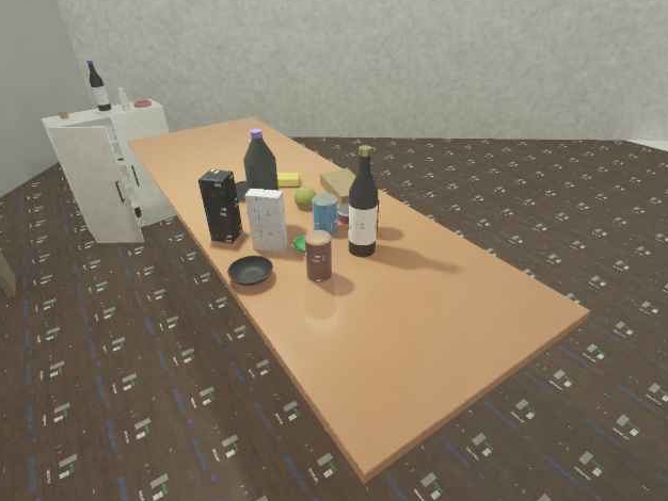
Prompt: The sponge located at (288, 179) and the bottle located at (363, 208): distance? (in m) Tell me briefly.
Response: Somewhere around 0.52 meters.

Prompt: Determine whether the sponge located at (288, 179) or the bottle located at (363, 208) is closer to the camera. Answer in a sentence.
Response: The bottle is the nearer one.

Prompt: the spot at pixel (187, 247) or the can located at (324, 212) nearer to camera
Tell me briefly.
Response: Going with the can located at (324, 212).

Prompt: camera to the spot at pixel (333, 176) distance pls
(in m) Tell me briefly.
Response: Approximately 1.44 meters.

